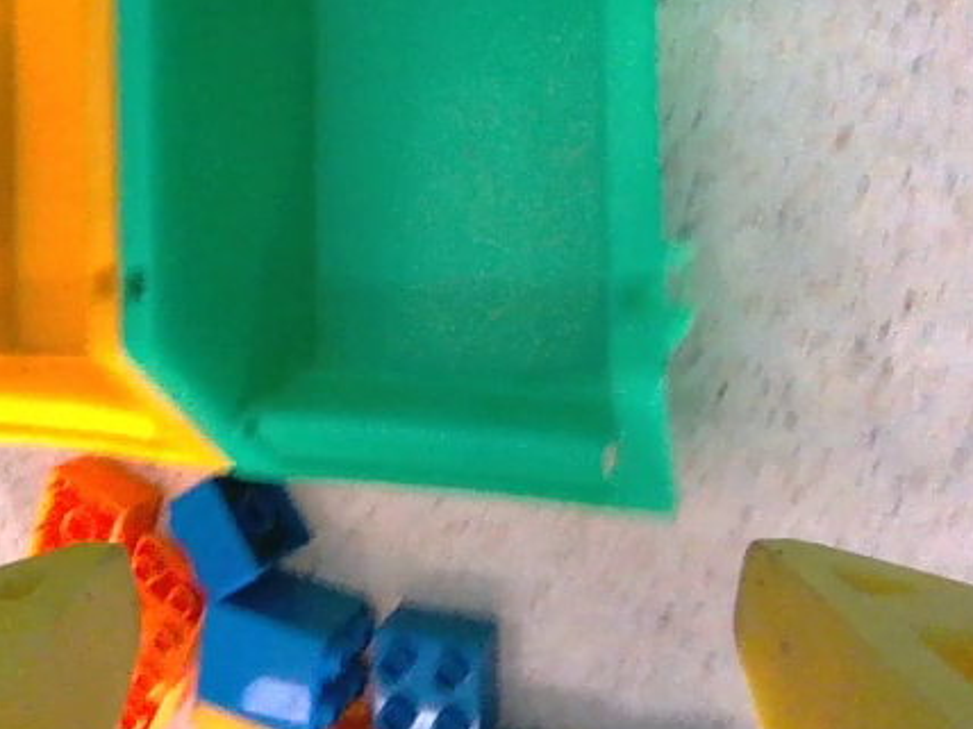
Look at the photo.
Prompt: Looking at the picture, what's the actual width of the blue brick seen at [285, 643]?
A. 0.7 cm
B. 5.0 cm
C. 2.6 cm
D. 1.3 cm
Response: B

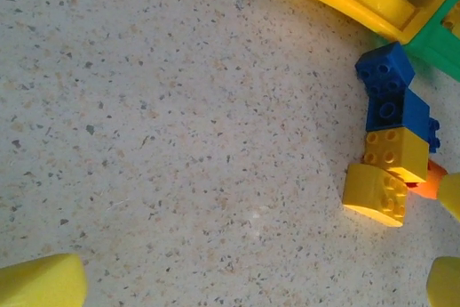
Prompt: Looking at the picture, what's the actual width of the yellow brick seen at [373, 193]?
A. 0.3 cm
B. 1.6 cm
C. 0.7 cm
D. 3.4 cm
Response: D

